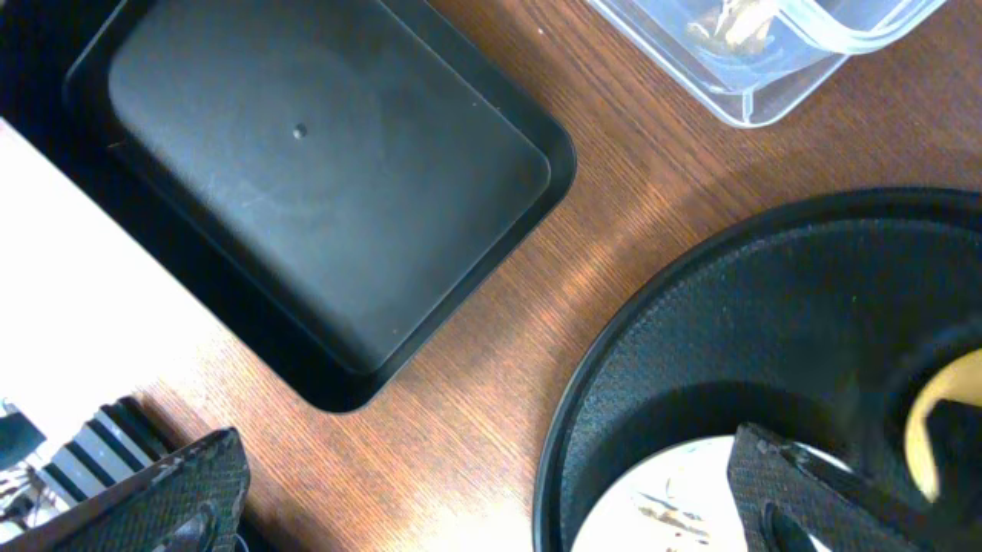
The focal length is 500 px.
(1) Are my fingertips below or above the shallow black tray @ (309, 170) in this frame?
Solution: below
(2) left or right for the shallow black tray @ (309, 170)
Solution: left
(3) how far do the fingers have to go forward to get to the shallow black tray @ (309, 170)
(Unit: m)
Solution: 0.209
